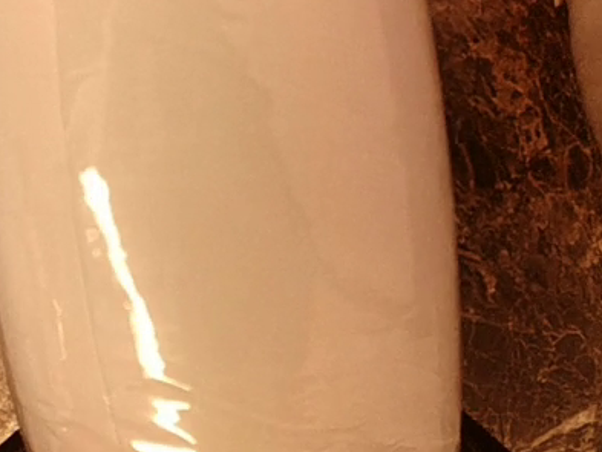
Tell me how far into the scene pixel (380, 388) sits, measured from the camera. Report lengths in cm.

about 6.4 centimetres

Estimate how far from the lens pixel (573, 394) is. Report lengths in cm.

about 12.9 centimetres

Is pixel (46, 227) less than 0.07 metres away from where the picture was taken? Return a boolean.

true

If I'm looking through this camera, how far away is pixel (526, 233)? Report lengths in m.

about 0.120 metres

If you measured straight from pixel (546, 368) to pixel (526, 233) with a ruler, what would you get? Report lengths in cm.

about 3.7 centimetres

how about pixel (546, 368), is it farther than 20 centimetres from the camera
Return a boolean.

false

